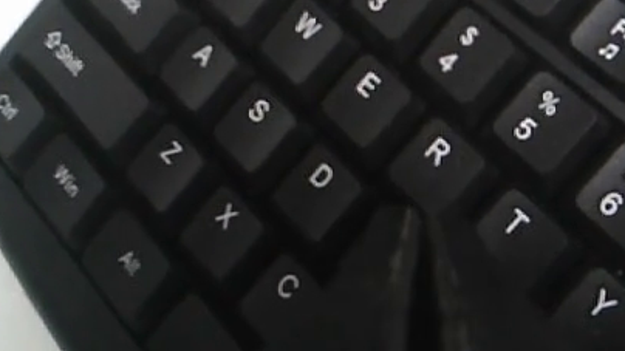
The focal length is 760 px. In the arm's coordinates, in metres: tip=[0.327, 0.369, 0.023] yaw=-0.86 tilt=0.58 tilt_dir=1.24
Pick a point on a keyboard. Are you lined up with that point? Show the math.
Keyboard: at (348, 5)
Where the gripper would land: (447, 289)
Offset right in the image: about -0.021 m
Offset up in the image: about 0.054 m
Image right, in the arm's axes = (cos(yaw), sin(yaw)) = (cos(-0.86), sin(-0.86)) = (0.652, -0.758)
Image up, in the arm's axes = (-sin(yaw), cos(yaw)) = (0.758, 0.652)
Move = offset right * image right + offset up * image up = -0.021 * (0.652, -0.758) + 0.054 * (0.758, 0.652) = (0.027, 0.051) m
New position = tip + move = (0.327, 0.369) + (0.027, 0.051) = (0.354, 0.420) m
Length of the move = sqrt(0.027^2 + 0.051^2) = 0.058 m
Lined up (within 0.02 m)? 0.058 >= 0.02, so no
